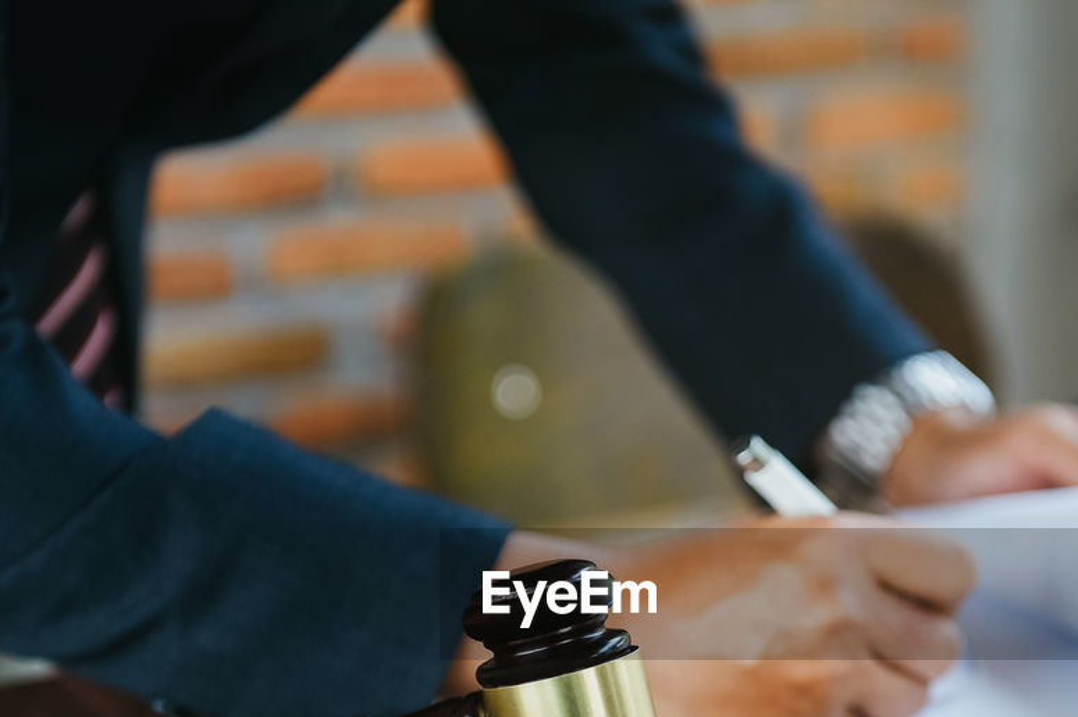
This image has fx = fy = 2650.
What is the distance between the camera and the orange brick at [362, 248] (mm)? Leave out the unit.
2035

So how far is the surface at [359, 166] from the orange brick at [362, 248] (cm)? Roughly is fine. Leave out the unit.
6

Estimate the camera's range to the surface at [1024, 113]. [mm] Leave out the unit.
2405

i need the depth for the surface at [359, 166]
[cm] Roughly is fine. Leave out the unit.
202

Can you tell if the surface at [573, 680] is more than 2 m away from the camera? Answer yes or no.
No

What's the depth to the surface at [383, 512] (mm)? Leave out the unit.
878

